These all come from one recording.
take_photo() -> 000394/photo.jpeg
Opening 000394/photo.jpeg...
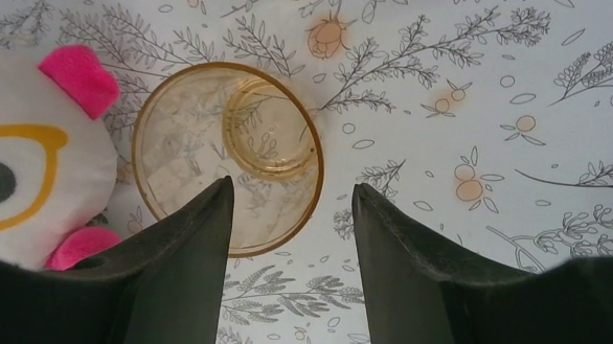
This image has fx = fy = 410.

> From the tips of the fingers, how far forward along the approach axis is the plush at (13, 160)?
26mm
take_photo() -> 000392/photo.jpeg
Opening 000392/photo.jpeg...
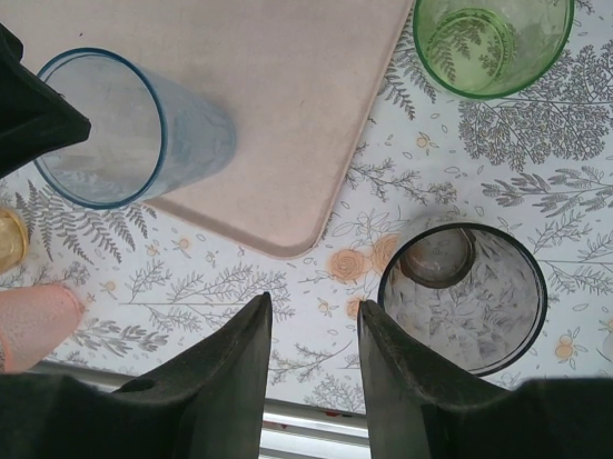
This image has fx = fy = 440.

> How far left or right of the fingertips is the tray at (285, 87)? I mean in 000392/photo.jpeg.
left by 26mm
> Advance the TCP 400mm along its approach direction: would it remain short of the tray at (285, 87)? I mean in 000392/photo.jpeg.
no
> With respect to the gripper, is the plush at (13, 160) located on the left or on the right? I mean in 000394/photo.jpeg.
left
